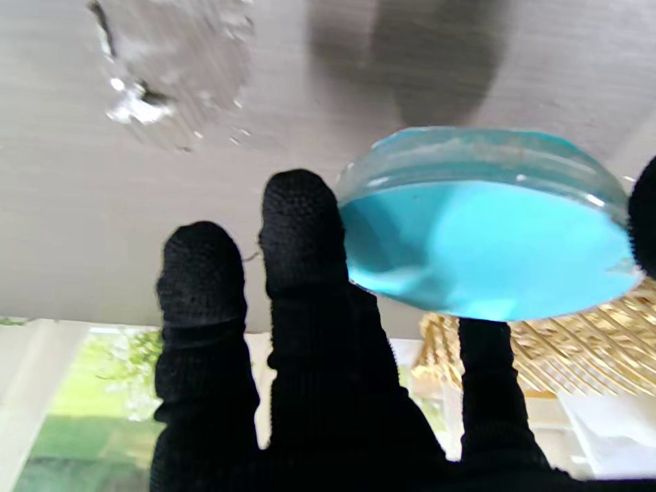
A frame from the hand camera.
Where along the depth axis is the surface at (x=18, y=29), counting from the camera? (Unit: meters) Just the number.
0.128
Is the surface at (x=596, y=373) less than 0.57m away from where the picture was taken? Return a boolean.
true
Which of the surface at (x=516, y=30) and the surface at (x=218, y=159) is the camera farther from?
surface at (x=218, y=159)
How much distance lies between the surface at (x=48, y=83) and the surface at (x=516, y=30), point to point? (Unit: meters) Just the number.
0.164
